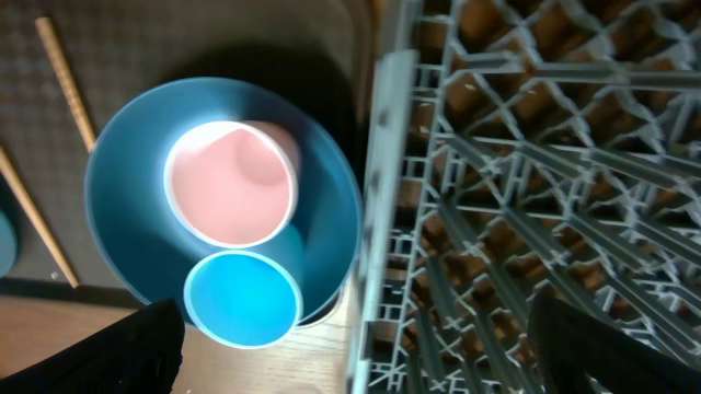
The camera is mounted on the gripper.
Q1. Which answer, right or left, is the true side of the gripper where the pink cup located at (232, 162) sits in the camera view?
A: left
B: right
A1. A

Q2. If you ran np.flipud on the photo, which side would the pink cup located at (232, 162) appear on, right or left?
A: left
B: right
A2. A

